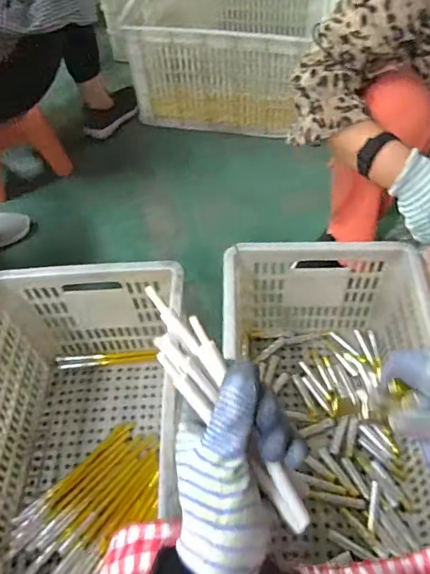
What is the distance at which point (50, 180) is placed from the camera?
4.257ft

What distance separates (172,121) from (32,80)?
38.1cm

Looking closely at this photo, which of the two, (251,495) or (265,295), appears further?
(265,295)

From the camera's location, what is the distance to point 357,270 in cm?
78.0

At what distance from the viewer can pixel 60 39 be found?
1236mm

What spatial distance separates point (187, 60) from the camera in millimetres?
1220

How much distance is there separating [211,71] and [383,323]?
80.7cm

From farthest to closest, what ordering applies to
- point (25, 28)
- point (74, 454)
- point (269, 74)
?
point (269, 74)
point (25, 28)
point (74, 454)

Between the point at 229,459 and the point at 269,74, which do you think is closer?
the point at 229,459

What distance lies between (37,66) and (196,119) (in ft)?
1.420

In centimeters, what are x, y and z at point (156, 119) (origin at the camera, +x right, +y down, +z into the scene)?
(-16.9, -49.5, 138.4)

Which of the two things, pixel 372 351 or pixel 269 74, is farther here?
pixel 269 74

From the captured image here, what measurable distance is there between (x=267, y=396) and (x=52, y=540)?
0.599 m

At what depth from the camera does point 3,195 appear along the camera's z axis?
123.7cm

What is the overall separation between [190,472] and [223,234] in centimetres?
91.8

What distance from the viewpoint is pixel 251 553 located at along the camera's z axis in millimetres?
293

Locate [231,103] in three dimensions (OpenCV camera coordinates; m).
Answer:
(0.047, -0.513, 1.293)

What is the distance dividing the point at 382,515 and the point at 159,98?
115.5 centimetres

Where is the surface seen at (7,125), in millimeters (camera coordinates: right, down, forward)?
(-521, -410, 1215)

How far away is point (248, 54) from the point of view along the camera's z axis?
1.153m

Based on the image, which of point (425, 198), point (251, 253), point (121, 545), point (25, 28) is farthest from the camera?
point (25, 28)

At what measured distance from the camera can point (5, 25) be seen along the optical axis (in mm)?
960

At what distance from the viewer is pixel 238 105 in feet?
4.237
